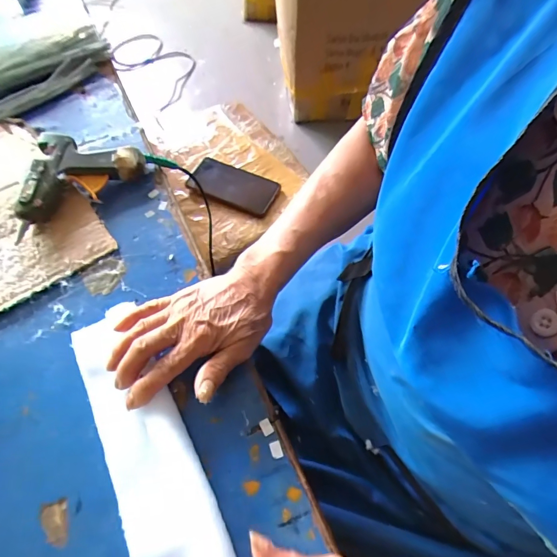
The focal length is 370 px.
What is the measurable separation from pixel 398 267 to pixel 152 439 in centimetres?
22.3

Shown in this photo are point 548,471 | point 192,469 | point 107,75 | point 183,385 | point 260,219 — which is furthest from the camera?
point 260,219

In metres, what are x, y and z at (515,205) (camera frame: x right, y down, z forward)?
(0.112, -0.035, 0.175)

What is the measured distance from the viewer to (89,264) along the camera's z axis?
0.37 m

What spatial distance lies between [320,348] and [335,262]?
10.6 cm

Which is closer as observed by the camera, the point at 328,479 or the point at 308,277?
the point at 328,479

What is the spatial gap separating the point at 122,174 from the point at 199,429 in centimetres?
28.8

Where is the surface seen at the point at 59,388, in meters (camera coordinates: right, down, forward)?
(-0.189, 0.095, 0.320)

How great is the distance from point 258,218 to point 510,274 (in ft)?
1.69

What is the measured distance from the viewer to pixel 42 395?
12.56 inches

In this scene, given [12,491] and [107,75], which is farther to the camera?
[107,75]

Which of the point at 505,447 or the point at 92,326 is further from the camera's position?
the point at 92,326

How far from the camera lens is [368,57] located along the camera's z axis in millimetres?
1132

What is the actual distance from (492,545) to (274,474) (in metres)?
0.17

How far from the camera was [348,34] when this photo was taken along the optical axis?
1.12 metres

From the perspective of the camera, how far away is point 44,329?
1.127ft

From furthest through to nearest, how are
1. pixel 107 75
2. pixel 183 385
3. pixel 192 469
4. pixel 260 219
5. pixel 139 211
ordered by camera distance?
pixel 260 219
pixel 107 75
pixel 139 211
pixel 183 385
pixel 192 469

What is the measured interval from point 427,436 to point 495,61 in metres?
0.23

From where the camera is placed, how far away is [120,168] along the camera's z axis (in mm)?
410

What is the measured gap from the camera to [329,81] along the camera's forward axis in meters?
1.24

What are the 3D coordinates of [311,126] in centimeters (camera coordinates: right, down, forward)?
(12.5, -57.7, 139.9)

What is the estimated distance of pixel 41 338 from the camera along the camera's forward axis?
34.0 centimetres

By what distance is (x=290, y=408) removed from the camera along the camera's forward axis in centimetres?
37.8
